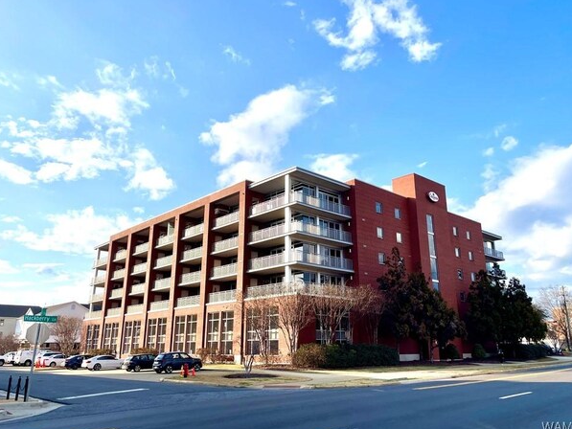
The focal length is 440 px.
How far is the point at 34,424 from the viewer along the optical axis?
1150cm

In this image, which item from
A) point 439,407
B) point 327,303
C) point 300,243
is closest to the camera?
point 439,407

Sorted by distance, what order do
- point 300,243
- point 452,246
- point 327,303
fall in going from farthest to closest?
point 452,246 → point 300,243 → point 327,303

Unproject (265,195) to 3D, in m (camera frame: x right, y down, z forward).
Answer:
(-1.98, -1.83, 43.67)

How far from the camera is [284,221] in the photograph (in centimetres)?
4135

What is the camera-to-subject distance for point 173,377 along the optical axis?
25.4m

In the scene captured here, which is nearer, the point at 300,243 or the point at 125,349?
the point at 300,243

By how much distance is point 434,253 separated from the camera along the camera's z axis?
46556 mm

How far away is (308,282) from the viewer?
120 feet

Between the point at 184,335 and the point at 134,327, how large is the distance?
40.1 feet

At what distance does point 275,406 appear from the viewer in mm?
13392

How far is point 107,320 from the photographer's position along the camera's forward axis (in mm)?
61169

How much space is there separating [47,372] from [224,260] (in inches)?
738

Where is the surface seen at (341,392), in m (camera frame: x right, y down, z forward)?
(2.24, 7.17, 17.99)

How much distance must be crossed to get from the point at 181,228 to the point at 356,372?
93.8ft

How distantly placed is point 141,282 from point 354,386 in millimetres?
45724

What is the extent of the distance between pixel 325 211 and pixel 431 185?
52.6 feet

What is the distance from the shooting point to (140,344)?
51948 mm

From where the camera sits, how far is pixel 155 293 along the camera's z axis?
177 feet

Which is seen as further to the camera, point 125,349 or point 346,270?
point 125,349

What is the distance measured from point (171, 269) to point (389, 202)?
2657 cm

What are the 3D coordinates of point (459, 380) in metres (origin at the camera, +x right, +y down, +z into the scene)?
(8.82, 8.47, 22.71)

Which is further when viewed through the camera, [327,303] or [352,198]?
[352,198]
